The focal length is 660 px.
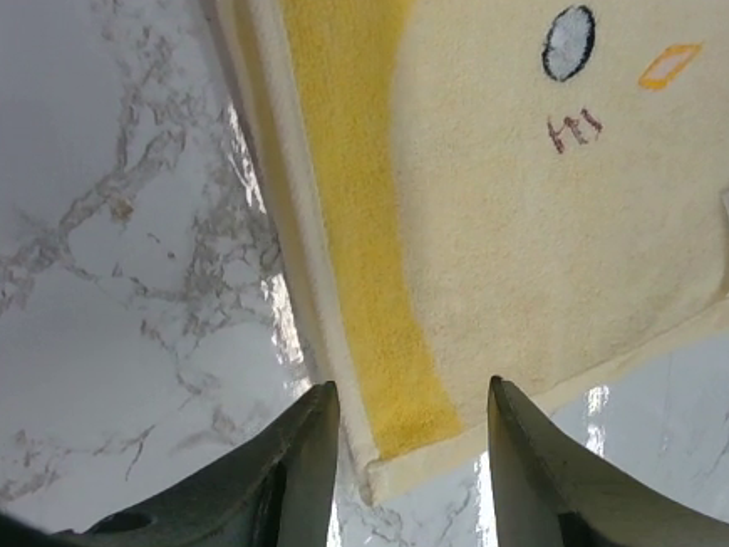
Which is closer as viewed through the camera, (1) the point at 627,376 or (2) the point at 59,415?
(2) the point at 59,415

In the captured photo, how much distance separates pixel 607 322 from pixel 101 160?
0.18 meters

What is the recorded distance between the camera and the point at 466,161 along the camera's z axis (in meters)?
0.19

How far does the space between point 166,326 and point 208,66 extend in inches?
2.53

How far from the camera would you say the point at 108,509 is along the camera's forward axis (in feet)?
0.59

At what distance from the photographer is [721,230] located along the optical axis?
0.25 meters

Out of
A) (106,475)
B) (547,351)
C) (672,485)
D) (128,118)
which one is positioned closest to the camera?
(128,118)

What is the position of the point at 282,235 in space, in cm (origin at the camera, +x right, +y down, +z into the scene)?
(-2.1, -1.0, 17.8)

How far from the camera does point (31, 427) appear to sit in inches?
6.42

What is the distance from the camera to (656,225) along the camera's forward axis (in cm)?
23.1

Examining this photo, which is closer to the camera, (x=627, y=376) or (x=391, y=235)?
(x=391, y=235)

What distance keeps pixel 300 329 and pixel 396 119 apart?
6.4 cm

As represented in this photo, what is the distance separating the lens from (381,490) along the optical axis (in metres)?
0.21

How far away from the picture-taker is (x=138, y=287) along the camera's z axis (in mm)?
165

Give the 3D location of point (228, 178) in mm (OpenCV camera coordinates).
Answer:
(-33, -23, 167)

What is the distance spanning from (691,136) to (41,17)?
0.20m

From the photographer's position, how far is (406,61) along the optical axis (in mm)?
169

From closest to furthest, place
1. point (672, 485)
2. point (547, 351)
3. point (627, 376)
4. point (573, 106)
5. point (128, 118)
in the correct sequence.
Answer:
1. point (128, 118)
2. point (573, 106)
3. point (547, 351)
4. point (627, 376)
5. point (672, 485)

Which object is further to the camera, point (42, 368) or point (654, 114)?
point (654, 114)

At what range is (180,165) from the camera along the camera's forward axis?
0.16 meters

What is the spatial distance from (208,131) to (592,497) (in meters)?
0.12

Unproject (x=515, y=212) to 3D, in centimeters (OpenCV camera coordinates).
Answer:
(4.8, -1.9, 20.7)

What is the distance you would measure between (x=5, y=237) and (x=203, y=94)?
54 millimetres
